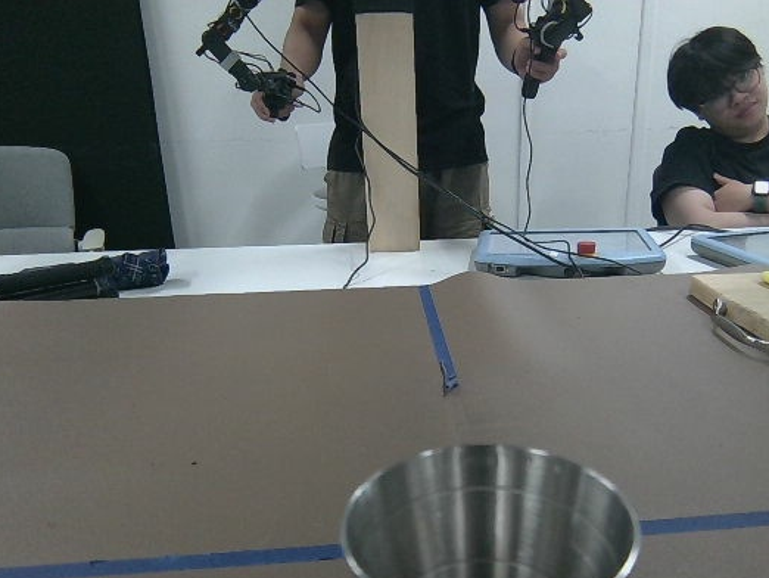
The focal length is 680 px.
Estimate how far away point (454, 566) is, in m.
0.147
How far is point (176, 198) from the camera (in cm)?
236.5
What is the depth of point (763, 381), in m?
0.445
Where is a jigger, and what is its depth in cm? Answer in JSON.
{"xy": [492, 555], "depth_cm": 14.6}
